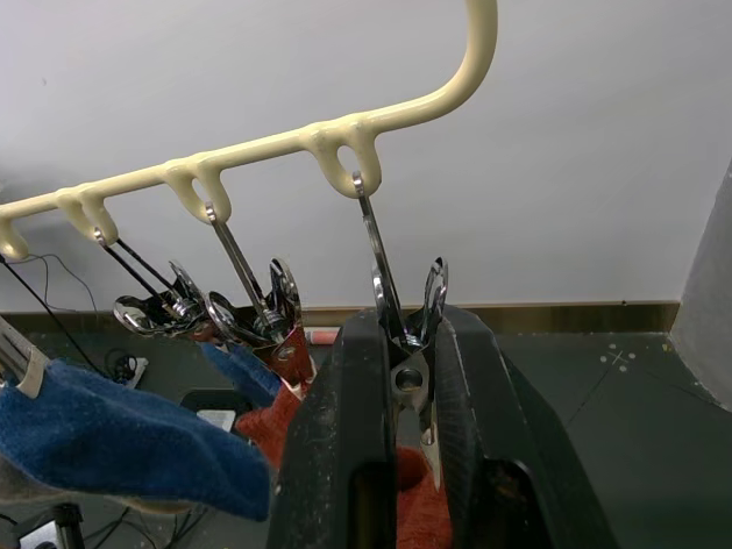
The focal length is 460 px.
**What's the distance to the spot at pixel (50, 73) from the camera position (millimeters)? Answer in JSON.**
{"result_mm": 844}

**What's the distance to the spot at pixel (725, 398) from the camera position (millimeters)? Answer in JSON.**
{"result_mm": 892}

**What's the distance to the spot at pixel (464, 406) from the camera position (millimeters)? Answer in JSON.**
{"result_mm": 69}

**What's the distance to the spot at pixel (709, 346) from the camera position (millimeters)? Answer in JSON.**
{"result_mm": 908}

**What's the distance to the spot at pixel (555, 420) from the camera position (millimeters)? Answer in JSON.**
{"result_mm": 68}

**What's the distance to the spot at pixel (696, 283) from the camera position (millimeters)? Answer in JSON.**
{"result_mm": 919}

